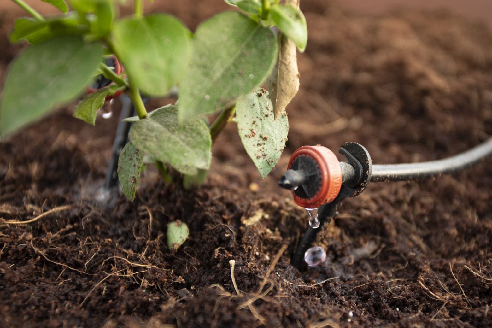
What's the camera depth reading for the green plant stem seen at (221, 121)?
About 20.8 centimeters.
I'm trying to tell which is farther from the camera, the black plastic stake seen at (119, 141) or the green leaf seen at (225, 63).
The black plastic stake.
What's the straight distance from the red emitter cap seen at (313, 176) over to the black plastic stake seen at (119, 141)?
About 10.2 centimeters.
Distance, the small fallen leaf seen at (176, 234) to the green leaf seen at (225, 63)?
About 7.7 centimeters.
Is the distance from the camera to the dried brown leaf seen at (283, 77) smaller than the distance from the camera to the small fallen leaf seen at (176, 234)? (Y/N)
Y.
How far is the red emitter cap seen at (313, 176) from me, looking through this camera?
About 18.0 centimeters.
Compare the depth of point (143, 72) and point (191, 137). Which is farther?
Point (191, 137).
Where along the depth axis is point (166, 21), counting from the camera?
About 15.9 centimeters.
